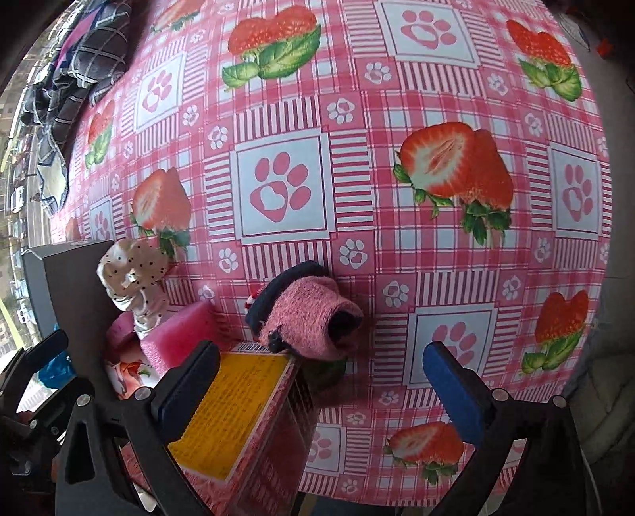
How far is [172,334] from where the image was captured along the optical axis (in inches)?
6.17

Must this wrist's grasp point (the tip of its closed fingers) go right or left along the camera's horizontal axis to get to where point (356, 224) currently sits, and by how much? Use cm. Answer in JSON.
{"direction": "right", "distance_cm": 2.4}

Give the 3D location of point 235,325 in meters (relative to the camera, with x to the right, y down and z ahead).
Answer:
(-0.075, 0.049, 0.205)

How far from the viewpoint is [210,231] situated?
18.8cm

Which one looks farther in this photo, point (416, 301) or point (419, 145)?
point (416, 301)

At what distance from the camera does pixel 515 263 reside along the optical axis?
0.144 metres

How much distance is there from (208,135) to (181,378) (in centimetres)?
17.7

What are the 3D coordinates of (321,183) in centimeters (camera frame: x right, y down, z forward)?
(0.1, -6.1, 16.2)

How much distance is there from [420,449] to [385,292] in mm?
184

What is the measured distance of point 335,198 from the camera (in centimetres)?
16.3

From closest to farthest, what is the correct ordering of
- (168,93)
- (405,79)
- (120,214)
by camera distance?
(405,79)
(168,93)
(120,214)

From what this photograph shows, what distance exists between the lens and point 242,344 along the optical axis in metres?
0.202

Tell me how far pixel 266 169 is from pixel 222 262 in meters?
0.083

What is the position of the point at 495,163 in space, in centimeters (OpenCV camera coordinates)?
(12.8, -7.8, 13.2)

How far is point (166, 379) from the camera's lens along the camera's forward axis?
0.069 metres

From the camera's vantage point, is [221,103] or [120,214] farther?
[120,214]

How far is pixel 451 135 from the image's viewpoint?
135 mm

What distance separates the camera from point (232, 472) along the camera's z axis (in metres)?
0.080

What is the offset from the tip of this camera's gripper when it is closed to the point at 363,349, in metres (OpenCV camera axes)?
(0.034, 0.027, 0.058)

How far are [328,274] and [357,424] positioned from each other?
0.153 metres

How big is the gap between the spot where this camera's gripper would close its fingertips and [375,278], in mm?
65

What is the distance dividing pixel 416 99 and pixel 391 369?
211 mm

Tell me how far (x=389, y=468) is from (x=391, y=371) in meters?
0.145

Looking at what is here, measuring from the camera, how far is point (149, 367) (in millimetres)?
179

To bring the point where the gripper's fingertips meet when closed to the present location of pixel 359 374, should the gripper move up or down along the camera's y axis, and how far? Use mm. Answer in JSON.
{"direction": "down", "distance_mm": 51}

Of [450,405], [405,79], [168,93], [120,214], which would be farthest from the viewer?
[120,214]
